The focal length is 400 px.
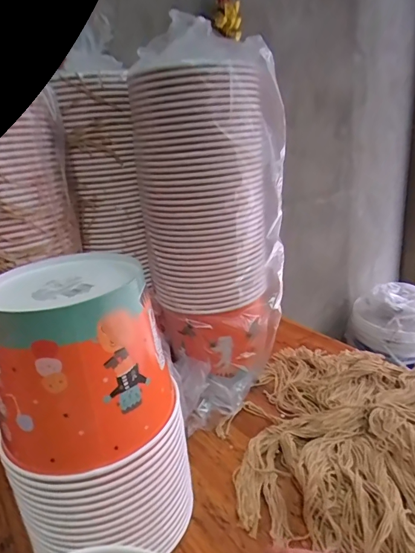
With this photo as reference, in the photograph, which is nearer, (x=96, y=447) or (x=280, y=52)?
(x=96, y=447)

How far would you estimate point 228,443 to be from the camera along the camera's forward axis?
501 mm

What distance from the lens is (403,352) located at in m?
1.324

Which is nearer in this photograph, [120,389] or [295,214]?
[120,389]

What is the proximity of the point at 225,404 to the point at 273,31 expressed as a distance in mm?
1000

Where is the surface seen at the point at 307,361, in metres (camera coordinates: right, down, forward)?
(0.152, 0.129, 0.613)

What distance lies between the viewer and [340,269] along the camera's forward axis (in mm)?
1493

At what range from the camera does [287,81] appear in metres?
1.197

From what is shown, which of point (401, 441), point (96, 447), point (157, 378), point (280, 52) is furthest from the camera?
point (280, 52)

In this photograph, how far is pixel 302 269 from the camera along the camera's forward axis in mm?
1492

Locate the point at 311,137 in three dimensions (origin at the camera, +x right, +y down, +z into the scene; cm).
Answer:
(32.5, -43.5, 126.7)

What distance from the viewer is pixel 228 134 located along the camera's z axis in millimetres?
474

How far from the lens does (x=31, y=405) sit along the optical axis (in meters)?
0.298

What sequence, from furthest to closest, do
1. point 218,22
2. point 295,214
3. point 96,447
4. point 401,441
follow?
1. point 295,214
2. point 218,22
3. point 401,441
4. point 96,447

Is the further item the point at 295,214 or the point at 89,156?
the point at 295,214

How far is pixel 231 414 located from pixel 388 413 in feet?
0.629

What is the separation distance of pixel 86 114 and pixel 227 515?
505mm

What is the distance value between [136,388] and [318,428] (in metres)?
0.253

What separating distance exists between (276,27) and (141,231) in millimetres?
824

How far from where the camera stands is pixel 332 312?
159.0cm

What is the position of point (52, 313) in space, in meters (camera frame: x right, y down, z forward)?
(-0.109, 0.026, 0.282)

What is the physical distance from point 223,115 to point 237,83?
1.46 inches

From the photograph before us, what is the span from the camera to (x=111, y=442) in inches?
12.38
